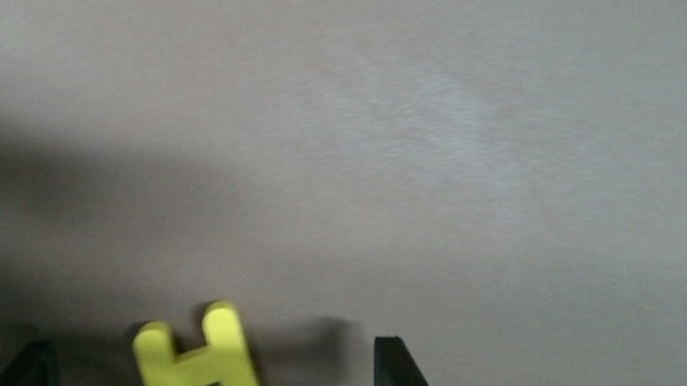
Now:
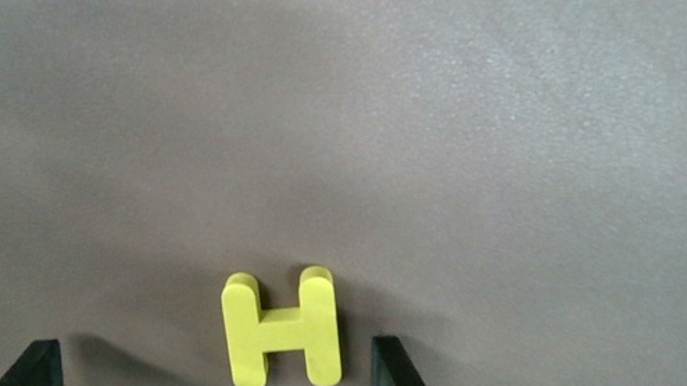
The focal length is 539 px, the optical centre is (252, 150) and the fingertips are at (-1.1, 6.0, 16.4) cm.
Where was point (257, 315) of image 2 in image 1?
[171, 355]
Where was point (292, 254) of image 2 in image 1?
[194, 296]
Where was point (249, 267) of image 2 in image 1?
[155, 315]
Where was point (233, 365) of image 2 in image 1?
out of view
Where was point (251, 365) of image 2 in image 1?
out of view
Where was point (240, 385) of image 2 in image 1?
out of view
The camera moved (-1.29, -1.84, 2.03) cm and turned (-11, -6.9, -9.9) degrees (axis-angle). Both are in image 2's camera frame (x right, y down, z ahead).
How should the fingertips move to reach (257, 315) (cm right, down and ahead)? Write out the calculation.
In image 1: (171, 355)
Lens distortion: small
Without the rotation = (171, 355) rotated by (11, 6.9, 9.9) degrees = (216, 232)
Parallax in y = 232 − 315 = -83 px
Pixels from centre = 232 − 150 = 82 px
Depth = (focal length × move down − pixels from centre × move ahead) ÷ parallax = (539 × (-1.84) − 82 × 2.03) ÷ (-83) = (-991.76 − 166.46) ÷ (-83) = -1158.22 ÷ (-83) = 14.0 cm
Right of the camera = (x − centre x) × depth ÷ focal length = (257 − 252) × 14.0 ÷ 539 = 0.1 cm
Down from the camera = (y − centre y) × depth ÷ focal length = (315 − 150) × 14.0 ÷ 539 = 4.3 cm
From the fingertips = (right, down, depth) − fingertips = (0.1, 4.3, 14.0) − (-1.1, 6.0, 16.4) = (1.2, -1.7, -2.4) cm
Between the fingers? no
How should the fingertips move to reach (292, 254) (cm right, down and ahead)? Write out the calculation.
In image 1: (194, 296)
Lens distortion: small
Without the rotation = (194, 296) rotated by (11, 6.9, 9.9) degrees = (245, 183)
Parallax in y = 183 − 254 = -71 px
Pixels from centre = 183 − 150 = 33 px
Depth = (focal length × move down − pixels from centre × move ahead) ÷ parallax = (539 × (-1.84) − 33 × 2.03) ÷ (-71) = (-991.76 − 66.99) ÷ (-71) = -1058.75 ÷ (-71) = 14.9 cm
Right of the camera = (x − centre x) × depth ÷ focal length = (292 − 252) × 14.9 ÷ 539 = 1.1 cm
Down from the camera = (y − centre y) × depth ÷ focal length = (254 − 150) × 14.9 ÷ 539 = 2.9 cm
From the fingertips = (right, down, depth) − fingertips = (1.1, 2.9, 14.9) − (-1.1, 6.0, 16.4) = (2.2, -3.1, -1.5) cm
Between the fingers? no
